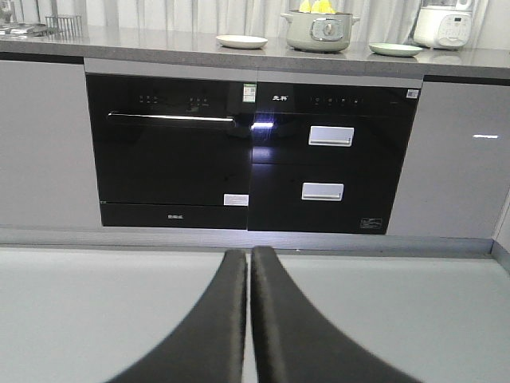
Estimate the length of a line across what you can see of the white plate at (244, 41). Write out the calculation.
True span ~ 17.6 cm
Endpoints: (219, 41), (267, 41)
Apparent span = 267 - 219 = 48 px
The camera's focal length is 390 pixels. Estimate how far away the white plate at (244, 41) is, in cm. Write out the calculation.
Depth = focal length * true span / apparent span = 390 * 17.6 / 48 = 143.0 cm
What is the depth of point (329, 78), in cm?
137.7
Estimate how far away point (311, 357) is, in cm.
6.5
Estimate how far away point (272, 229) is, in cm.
164.5
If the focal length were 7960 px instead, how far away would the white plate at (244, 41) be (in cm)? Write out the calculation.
Depth = focal length * true span / apparent span = 7960 * 17.6 / 48 = 2918.7 cm
